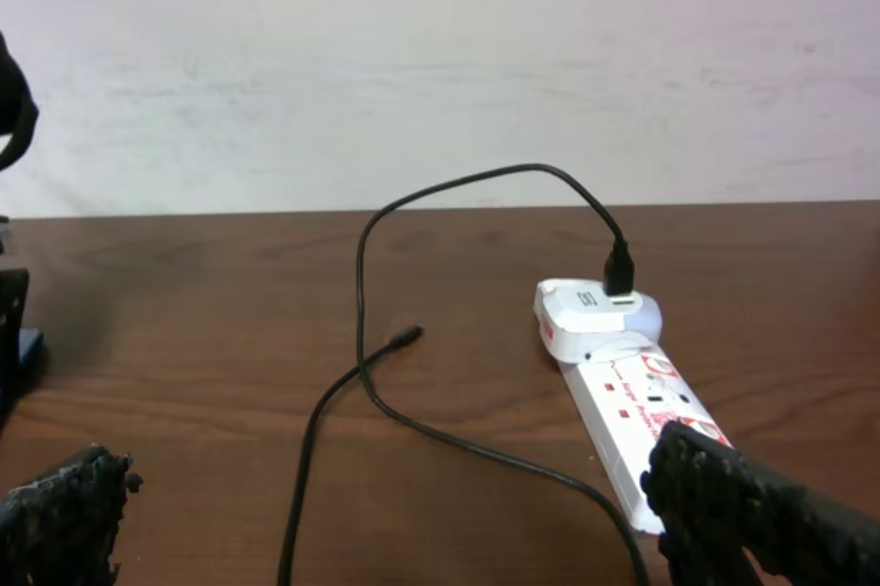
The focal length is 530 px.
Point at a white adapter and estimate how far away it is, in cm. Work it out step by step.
Pixel: (599, 329)
Edges: (581, 417), (677, 370)
Apparent size = sqrt((677 - 581)^2 + (417 - 370)^2) = 107 px
Real size: about 6.6 cm
Depth = focal length * real size / apparent size = 530 * 6.6 / 107 = 32.7 cm
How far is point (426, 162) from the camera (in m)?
0.581
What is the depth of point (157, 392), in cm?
36.4
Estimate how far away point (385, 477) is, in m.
0.296
